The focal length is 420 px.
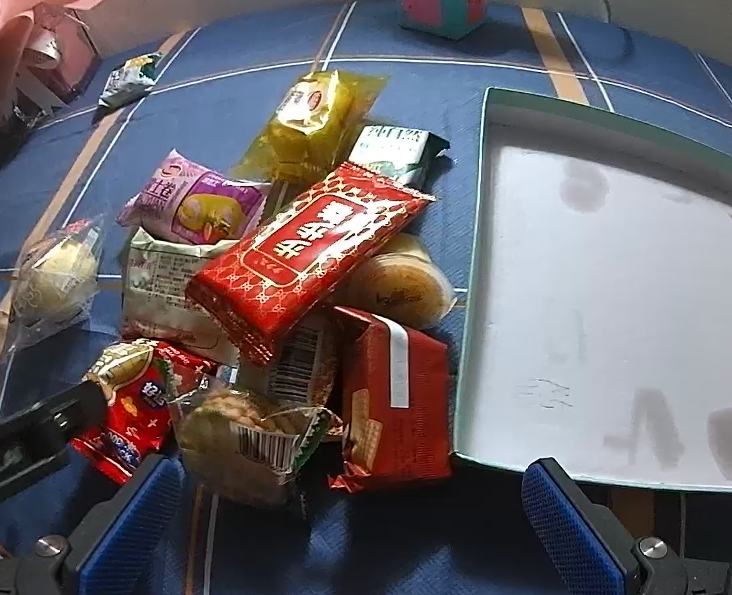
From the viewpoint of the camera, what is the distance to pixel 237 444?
141mm

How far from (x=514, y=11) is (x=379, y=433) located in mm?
464

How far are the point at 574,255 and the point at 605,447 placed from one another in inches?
4.13

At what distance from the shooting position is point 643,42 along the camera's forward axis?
0.33 meters

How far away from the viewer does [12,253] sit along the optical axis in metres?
0.28

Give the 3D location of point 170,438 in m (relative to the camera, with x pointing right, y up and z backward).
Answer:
(-0.097, -0.068, -0.180)

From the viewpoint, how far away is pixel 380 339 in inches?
6.19

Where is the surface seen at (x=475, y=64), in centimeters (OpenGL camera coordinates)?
(9.5, 20.1, -30.7)

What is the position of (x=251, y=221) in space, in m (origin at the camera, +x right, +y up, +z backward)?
(-0.065, 0.044, -0.227)

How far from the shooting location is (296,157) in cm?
23.2

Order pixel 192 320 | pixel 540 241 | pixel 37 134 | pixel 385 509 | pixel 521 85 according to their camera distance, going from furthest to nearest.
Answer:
pixel 37 134 → pixel 521 85 → pixel 540 241 → pixel 192 320 → pixel 385 509

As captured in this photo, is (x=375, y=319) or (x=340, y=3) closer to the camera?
(x=375, y=319)

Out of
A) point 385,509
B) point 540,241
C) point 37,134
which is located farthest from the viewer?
point 37,134

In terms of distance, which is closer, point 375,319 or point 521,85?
point 375,319

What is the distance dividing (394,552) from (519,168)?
8.99 inches

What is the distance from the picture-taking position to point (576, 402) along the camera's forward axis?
0.17 m

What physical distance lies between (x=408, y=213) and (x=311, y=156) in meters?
0.08

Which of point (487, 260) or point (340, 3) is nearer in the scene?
point (487, 260)

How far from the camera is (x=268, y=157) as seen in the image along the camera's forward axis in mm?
235

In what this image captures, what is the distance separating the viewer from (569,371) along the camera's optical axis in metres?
0.18

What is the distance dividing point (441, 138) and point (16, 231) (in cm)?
38.7

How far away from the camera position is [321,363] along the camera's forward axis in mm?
168

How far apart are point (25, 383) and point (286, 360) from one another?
214 mm
